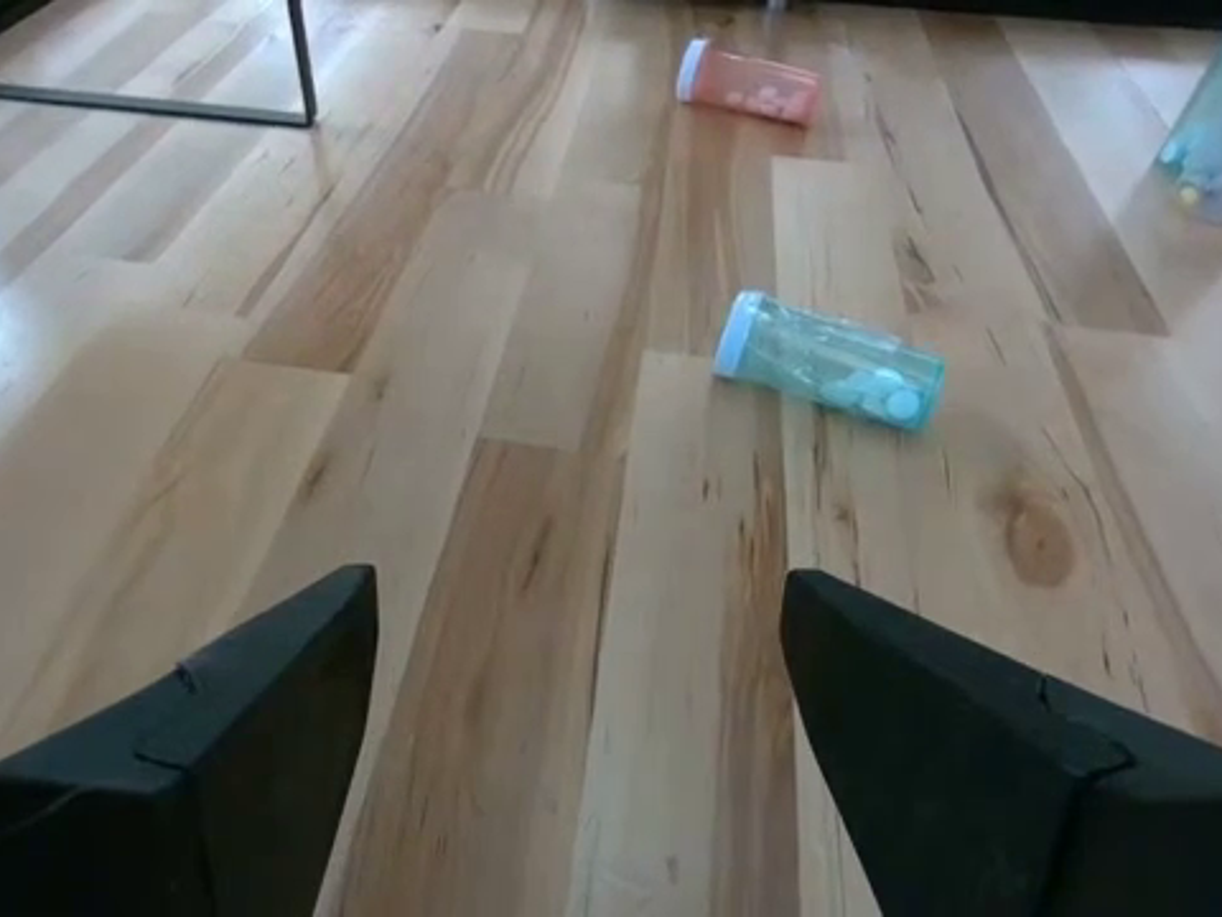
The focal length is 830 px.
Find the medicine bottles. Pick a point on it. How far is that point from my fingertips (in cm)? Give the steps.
Where the fingertips would meet: at (598, 609), depth ≈ 11.0 cm
Medicine bottles: at (831, 362), depth ≈ 24.0 cm
Forward = object depth - fingertip depth = 24.0 - 11.0 = 13.0 cm
Right of the fingertips ≈ 8.0 cm
Down from the fingertips ≈ -4.9 cm
Distance = √(forward² + right² + down²) = √(13.0² + 8.0² + (-4.9)²) = 16.0 cm
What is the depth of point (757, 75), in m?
0.376
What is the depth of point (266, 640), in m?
0.080
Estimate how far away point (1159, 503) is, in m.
0.226
